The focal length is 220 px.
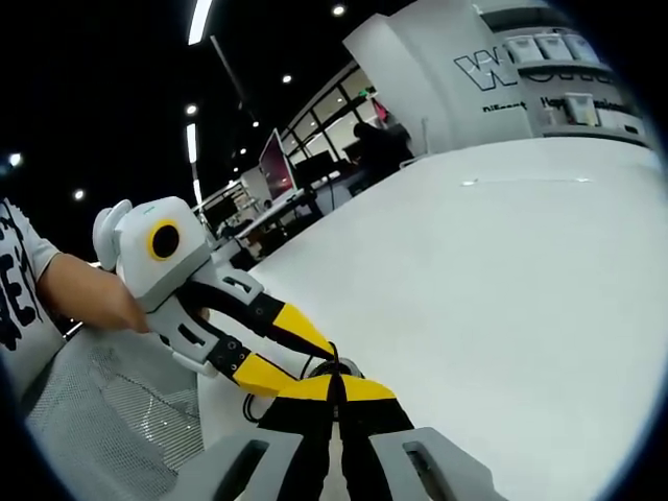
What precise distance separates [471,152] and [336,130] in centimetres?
316.5

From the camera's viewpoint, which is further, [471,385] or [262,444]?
[471,385]

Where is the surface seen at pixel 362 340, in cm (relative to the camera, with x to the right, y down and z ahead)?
(2.2, 6.4, 17.7)

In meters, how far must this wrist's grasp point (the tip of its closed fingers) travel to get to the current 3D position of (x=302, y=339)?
0.03

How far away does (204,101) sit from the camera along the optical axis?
171.2 centimetres

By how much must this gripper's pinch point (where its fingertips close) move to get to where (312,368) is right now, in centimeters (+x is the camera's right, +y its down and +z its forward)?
(-2.4, 2.7, 4.7)

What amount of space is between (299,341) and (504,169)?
0.53 metres

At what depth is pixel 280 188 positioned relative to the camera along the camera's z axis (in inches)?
30.24

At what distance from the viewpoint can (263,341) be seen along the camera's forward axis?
0.24 metres

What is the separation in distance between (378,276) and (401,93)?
225.5 cm

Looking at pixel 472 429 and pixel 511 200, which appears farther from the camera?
pixel 511 200

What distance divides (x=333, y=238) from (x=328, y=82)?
3.53 metres

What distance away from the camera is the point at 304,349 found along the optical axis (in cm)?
14.0

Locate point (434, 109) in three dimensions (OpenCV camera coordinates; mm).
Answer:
(909, -1443, 1511)

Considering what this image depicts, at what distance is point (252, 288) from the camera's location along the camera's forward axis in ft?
0.51

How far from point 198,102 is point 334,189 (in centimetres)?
202.5

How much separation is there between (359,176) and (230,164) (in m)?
3.23

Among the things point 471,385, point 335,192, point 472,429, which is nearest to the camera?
point 472,429

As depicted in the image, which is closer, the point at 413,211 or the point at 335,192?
the point at 413,211

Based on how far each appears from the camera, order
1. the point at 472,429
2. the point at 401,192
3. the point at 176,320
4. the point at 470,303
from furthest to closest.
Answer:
the point at 401,192, the point at 470,303, the point at 176,320, the point at 472,429

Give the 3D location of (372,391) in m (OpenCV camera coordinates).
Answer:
(0.016, 0.055, 0.084)

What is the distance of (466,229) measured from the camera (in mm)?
244

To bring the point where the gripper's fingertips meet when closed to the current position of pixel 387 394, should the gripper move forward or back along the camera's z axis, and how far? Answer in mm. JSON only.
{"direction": "back", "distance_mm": 45}

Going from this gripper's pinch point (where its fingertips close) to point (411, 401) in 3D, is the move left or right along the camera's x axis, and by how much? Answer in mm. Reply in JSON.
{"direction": "right", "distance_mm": 42}

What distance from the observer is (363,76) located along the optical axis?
2.23 meters

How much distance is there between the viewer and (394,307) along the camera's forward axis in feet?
0.64

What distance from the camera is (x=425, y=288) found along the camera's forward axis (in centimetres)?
19.5
